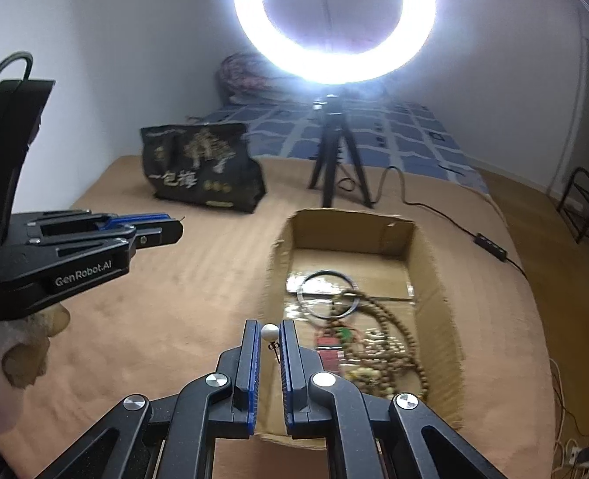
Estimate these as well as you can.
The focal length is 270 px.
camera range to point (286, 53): 29.9 cm
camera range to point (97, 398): 19.4 cm
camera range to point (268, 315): 23.2 cm
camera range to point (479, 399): 19.9 cm
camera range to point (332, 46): 27.7 cm
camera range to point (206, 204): 44.6 cm
